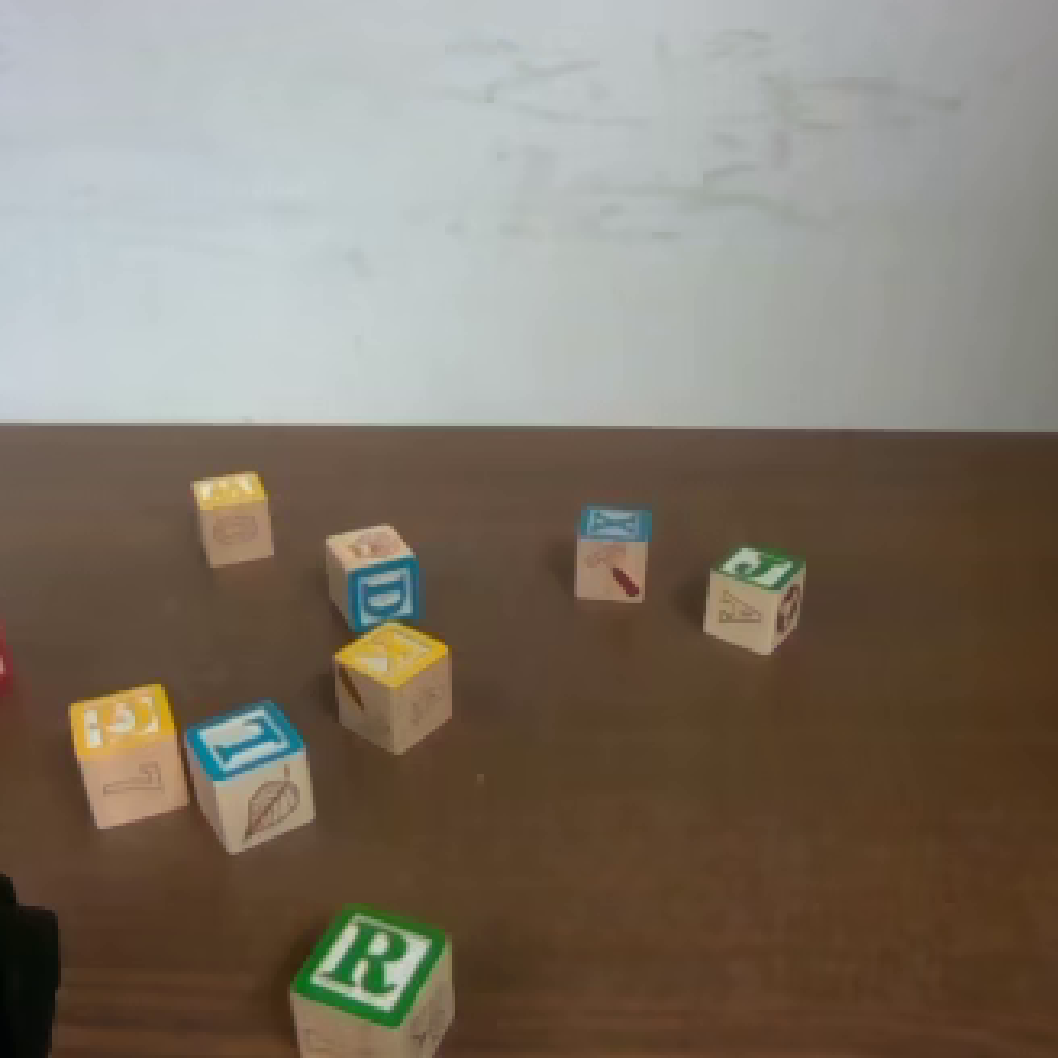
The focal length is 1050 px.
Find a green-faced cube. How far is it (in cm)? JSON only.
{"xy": [372, 991], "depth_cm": 25.2}
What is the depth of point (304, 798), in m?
0.336
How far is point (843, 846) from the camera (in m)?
0.336
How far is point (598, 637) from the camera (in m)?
0.438
